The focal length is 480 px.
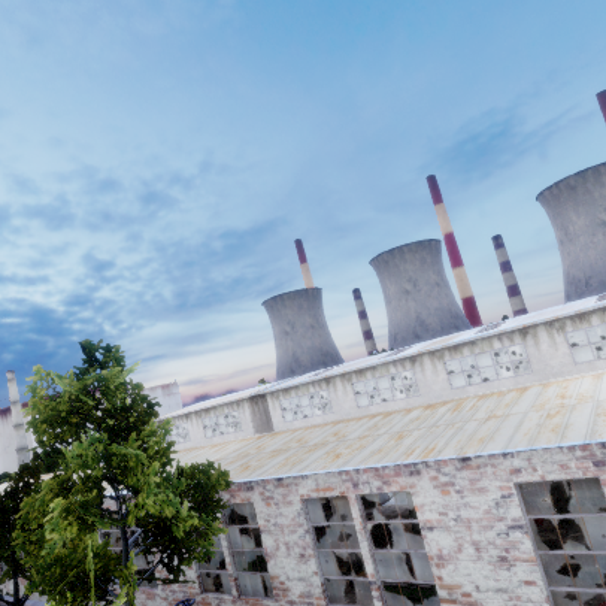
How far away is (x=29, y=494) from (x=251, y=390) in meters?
36.8

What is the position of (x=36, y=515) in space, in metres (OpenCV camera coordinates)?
(-6.42, 5.22, 11.20)

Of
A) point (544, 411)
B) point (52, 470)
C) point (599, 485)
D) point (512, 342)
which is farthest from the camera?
point (52, 470)

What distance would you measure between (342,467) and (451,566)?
3.60 metres

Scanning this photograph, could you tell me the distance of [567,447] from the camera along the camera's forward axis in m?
10.1

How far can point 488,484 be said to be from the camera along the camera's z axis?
1104 centimetres

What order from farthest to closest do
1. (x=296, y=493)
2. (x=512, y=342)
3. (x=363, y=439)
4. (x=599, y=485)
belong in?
(x=512, y=342)
(x=599, y=485)
(x=363, y=439)
(x=296, y=493)

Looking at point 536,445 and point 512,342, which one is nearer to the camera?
point 536,445

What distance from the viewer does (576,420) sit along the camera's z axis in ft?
36.9

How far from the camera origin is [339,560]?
1982 centimetres

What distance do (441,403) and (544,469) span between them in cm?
718

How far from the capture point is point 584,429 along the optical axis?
10.5 m

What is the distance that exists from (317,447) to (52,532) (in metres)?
8.55

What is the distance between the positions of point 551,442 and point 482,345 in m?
23.6

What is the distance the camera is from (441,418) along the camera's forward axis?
15363 millimetres

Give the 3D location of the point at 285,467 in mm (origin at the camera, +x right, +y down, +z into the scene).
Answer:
(-560, 5513, 15322)

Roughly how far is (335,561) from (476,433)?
1092 centimetres

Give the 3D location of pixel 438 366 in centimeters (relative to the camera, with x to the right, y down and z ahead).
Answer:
(981, 494, 3466)

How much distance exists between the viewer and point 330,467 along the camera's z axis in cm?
1371

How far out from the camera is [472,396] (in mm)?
17129

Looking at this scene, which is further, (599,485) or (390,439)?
(599,485)

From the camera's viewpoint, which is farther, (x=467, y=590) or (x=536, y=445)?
(x=467, y=590)

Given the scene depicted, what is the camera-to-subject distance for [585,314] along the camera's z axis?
1153 inches
